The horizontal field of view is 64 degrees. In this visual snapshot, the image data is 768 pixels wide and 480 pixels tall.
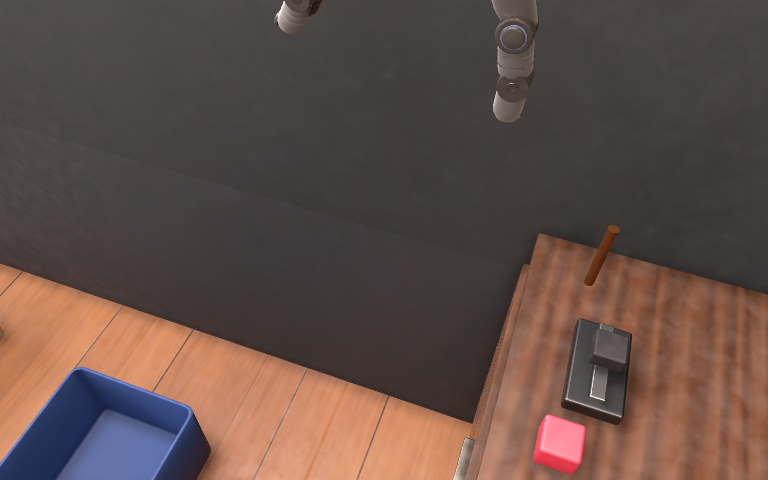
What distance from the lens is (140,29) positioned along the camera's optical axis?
1.154 m

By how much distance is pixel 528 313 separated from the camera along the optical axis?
1.065 meters

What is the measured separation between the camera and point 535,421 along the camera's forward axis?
93.7 cm

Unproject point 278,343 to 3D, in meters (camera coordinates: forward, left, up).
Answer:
(1.925, 0.332, -0.326)

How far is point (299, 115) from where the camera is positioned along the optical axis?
3.857 feet

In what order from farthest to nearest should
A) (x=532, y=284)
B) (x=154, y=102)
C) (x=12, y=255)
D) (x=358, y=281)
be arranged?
(x=12, y=255) → (x=358, y=281) → (x=154, y=102) → (x=532, y=284)

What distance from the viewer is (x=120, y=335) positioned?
2046 mm

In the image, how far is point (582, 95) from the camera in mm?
941

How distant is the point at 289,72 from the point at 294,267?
60.1 cm

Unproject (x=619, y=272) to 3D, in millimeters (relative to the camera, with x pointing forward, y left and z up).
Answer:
(1128, -435, -60)

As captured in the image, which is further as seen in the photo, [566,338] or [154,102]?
[154,102]

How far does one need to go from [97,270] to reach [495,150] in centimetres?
147.3

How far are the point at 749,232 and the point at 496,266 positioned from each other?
18.51 inches

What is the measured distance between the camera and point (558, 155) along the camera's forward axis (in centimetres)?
103.8

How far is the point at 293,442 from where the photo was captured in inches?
71.82

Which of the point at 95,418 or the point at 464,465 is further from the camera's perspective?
the point at 95,418

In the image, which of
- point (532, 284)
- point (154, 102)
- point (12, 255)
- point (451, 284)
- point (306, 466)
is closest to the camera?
point (532, 284)

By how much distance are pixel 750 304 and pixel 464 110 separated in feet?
2.027

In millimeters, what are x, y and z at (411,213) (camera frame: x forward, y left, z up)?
(1270, -57, 55)

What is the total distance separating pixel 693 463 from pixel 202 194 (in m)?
1.151

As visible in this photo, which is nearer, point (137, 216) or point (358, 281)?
point (358, 281)

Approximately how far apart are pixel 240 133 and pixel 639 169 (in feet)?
2.538

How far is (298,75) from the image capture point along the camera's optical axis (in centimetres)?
110.4
